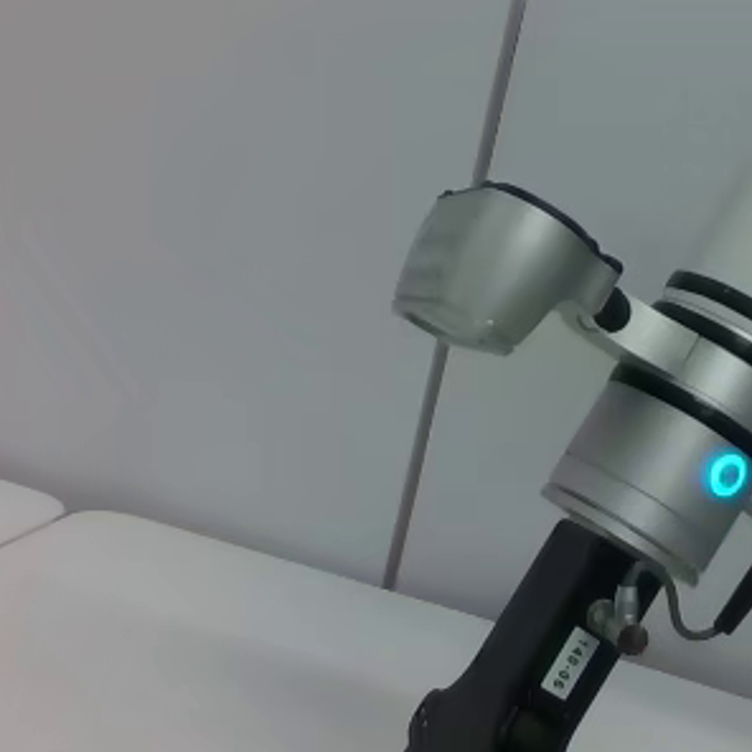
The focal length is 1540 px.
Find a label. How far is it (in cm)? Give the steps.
Pixel: (570, 664)
Endpoints: (552, 695), (588, 633)
Size in the image = sqrt((588 - 552)^2 + (695 - 633)^2) = 72 px
Actual size ≈ 2.1 cm
Distance from the camera = focal length * actual size / size in the image = 1540 * 2.1 / 72 = 44.9 cm
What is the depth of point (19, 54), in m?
0.810
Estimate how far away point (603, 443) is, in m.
0.463
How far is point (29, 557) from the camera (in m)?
0.755
